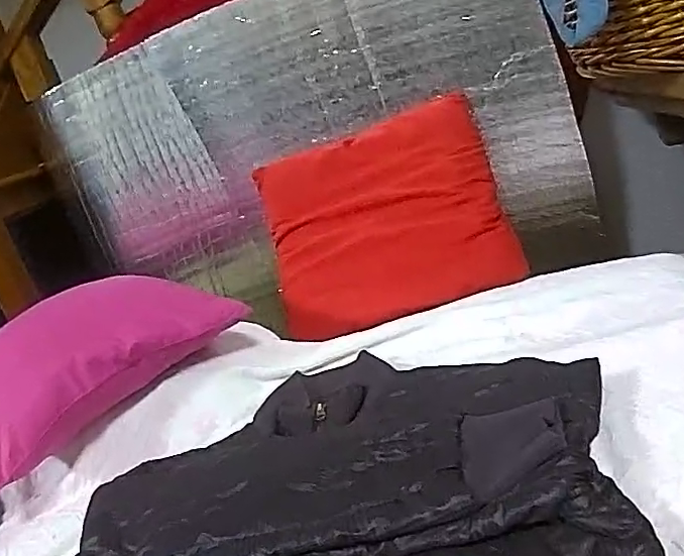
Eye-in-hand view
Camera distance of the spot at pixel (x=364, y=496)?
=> 0.434 meters
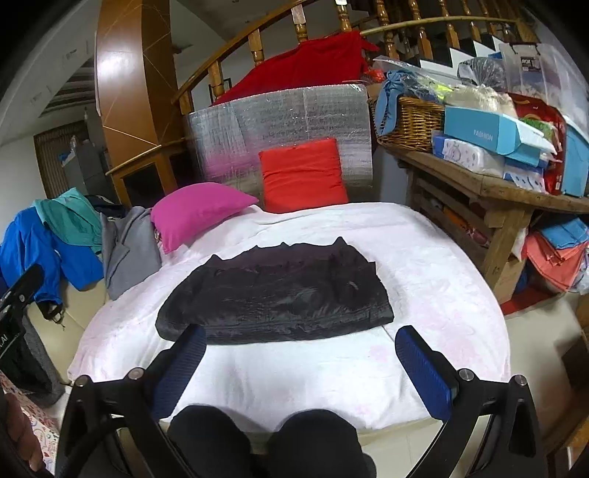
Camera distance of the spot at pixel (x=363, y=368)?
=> 0.362 meters
